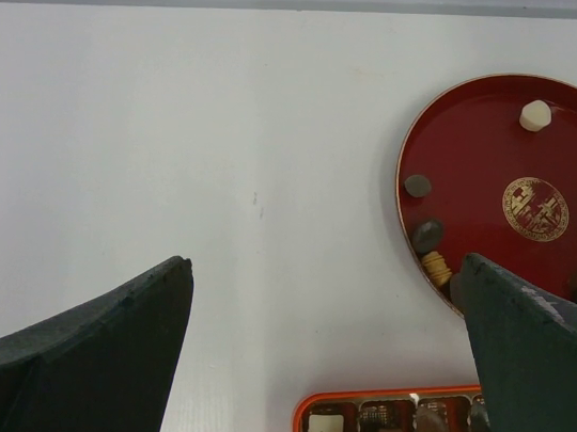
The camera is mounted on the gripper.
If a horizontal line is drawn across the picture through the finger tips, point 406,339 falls below it.
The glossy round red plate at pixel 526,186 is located 386 mm from the end effector's fingertips.
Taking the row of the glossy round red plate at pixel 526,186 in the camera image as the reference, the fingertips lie below it.
